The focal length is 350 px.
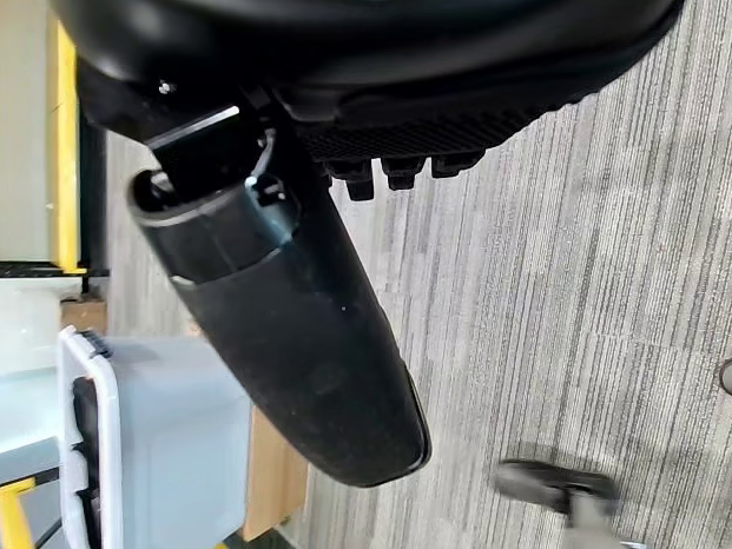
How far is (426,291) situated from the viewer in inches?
28.72

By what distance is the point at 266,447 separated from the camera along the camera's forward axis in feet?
2.795

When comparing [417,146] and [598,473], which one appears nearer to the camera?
[417,146]

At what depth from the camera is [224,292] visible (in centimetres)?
6.7

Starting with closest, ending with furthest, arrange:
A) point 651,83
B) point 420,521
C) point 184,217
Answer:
1. point 184,217
2. point 651,83
3. point 420,521

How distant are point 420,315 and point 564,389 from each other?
11.17 inches

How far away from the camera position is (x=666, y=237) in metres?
0.487

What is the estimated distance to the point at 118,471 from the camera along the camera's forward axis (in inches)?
22.79

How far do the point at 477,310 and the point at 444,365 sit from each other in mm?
130

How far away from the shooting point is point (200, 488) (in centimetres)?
72.6

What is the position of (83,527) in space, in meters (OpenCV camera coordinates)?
(-0.658, 0.588, 0.804)

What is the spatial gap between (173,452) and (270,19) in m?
0.812

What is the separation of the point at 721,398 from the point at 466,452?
384 mm

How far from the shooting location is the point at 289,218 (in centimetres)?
6.5

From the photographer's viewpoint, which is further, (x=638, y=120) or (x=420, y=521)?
(x=420, y=521)

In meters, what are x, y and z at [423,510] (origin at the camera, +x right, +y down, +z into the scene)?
(0.118, 0.483, 0.717)

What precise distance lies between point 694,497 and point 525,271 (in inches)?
14.57

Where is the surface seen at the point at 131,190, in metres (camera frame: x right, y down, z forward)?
(-0.043, -0.015, 0.066)

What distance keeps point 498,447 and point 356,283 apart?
0.666 meters

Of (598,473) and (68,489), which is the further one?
(68,489)

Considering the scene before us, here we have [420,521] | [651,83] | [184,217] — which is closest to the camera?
[184,217]

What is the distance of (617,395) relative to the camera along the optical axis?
1.694 feet

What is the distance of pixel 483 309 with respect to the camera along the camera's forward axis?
0.649 meters
